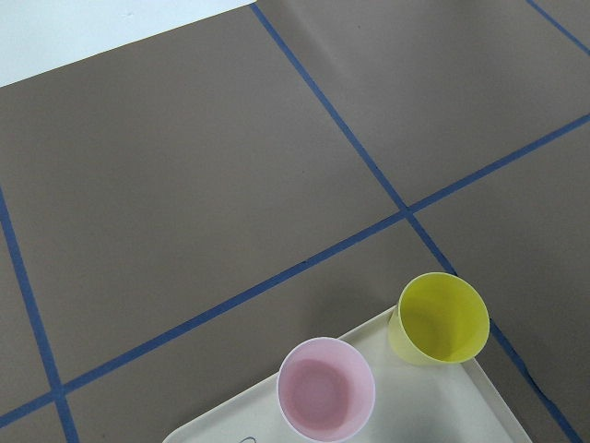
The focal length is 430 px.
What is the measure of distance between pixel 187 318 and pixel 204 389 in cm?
7.1

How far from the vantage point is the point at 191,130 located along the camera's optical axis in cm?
53.4

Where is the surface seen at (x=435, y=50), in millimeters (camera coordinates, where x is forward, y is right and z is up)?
(612, 200, 248)

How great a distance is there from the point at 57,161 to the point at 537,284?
56.3 cm

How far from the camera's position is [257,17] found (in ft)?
2.05

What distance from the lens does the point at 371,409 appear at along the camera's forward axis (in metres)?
0.32

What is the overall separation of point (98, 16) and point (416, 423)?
0.81 m

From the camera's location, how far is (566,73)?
604 mm

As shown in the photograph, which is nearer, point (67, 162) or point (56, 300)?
point (56, 300)

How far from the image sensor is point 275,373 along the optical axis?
1.337 feet

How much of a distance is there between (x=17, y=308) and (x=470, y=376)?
45.2cm

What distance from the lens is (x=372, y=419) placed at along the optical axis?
396 millimetres

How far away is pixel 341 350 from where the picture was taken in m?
0.35

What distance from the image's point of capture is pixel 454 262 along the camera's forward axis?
47.0cm

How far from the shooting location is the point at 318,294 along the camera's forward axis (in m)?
0.45

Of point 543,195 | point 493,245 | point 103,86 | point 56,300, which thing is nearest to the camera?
point 56,300

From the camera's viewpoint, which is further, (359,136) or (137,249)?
(359,136)

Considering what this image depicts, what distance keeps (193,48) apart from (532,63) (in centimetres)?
48.0

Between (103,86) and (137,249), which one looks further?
(103,86)

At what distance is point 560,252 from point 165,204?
449mm

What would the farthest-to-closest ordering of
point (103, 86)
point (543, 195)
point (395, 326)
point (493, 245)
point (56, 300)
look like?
point (103, 86) > point (543, 195) > point (493, 245) > point (56, 300) > point (395, 326)

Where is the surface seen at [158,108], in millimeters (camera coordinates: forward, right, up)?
(547, -175, 147)

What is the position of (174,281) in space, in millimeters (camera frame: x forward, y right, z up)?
(448, -126, -60)
